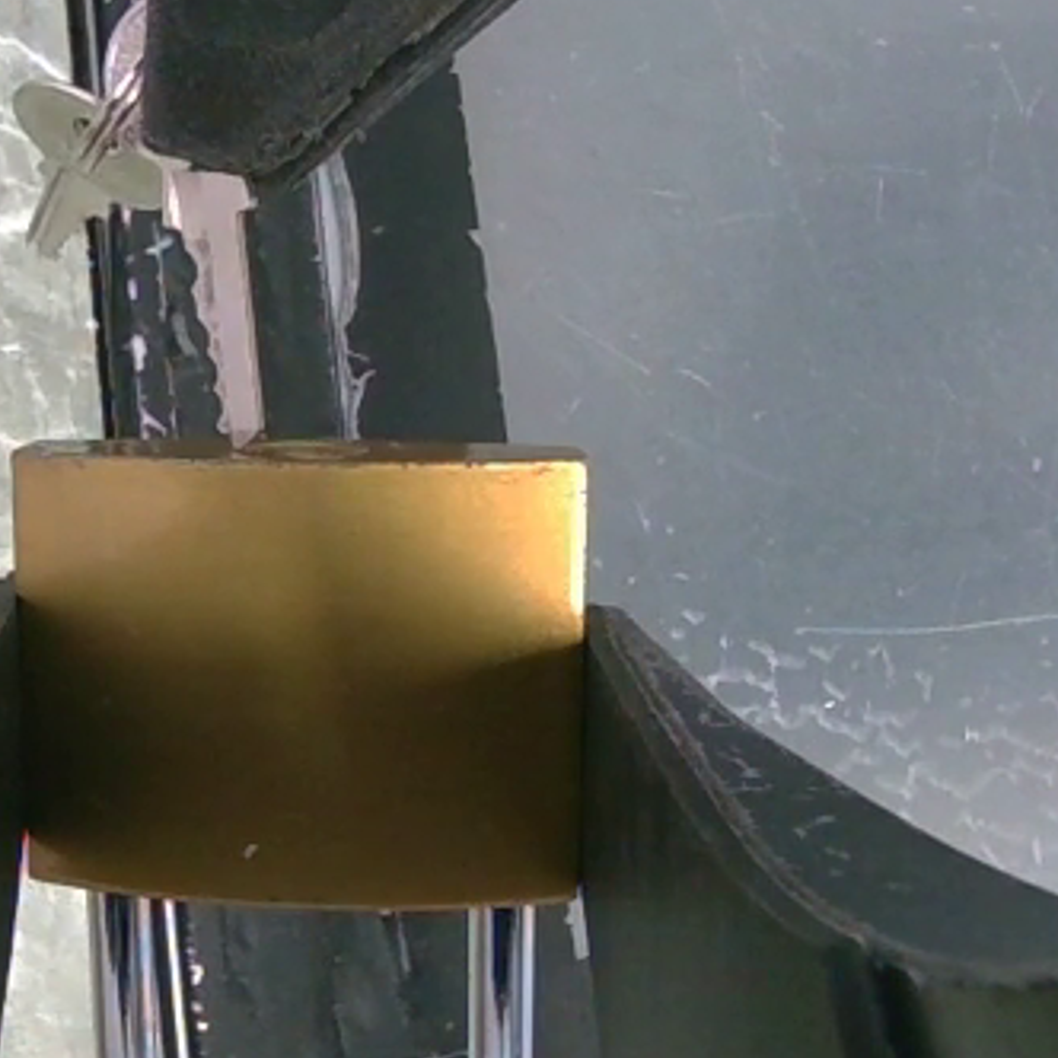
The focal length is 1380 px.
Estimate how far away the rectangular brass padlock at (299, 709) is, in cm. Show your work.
Physical size ≈ 4.4 cm
Edges: (299, 444), (299, 903)
Size in pixels = 903 − 444 = 459 px
Depth = focal length × physical size ÷ size in pixels = 1380 × 4.4 ÷ 459 = 13.2 cm
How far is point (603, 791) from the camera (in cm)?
12.0
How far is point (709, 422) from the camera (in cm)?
47.4
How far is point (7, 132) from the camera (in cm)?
39.0
